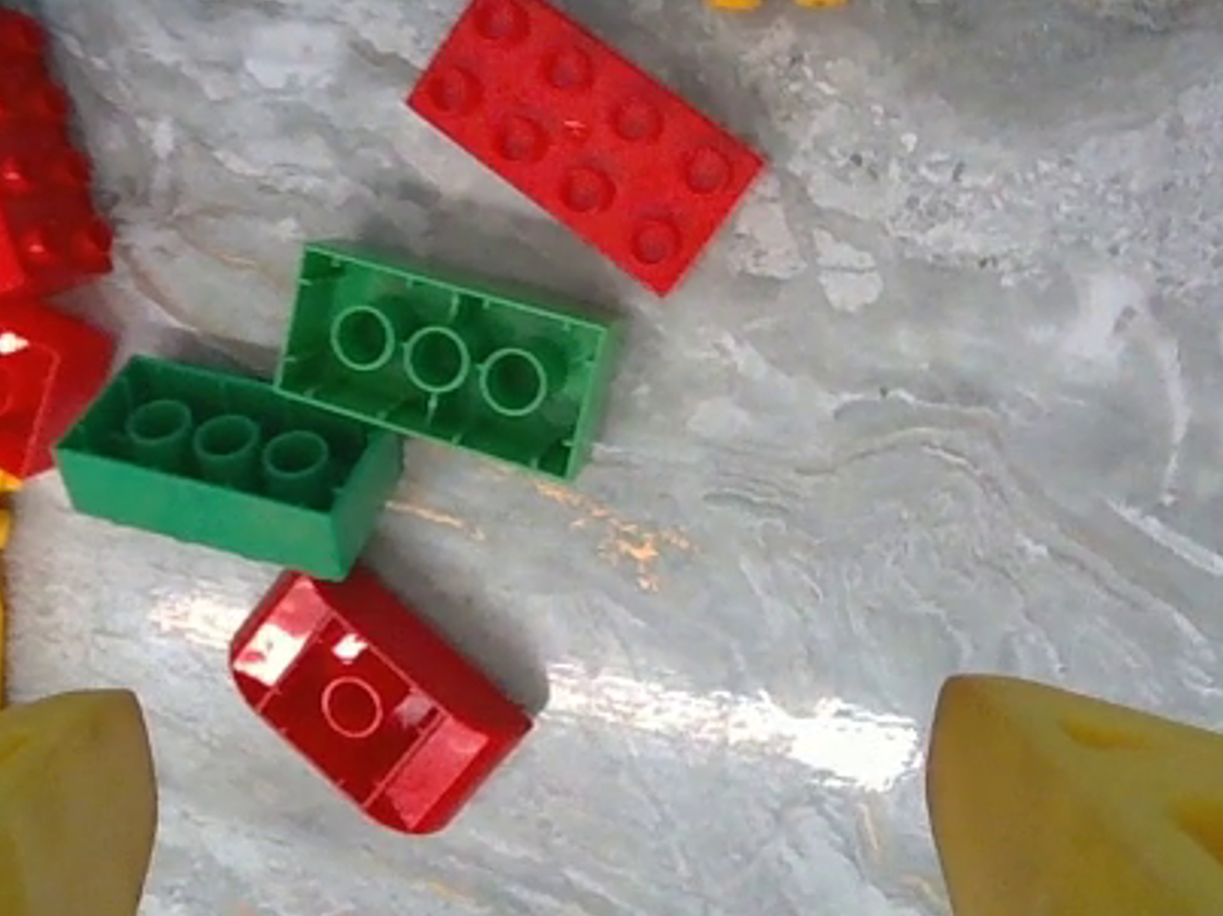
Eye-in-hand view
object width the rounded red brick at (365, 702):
3.7 centimetres
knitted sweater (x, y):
no knitted sweater in view
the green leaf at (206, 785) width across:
can't see any green leaf
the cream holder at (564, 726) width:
not visible
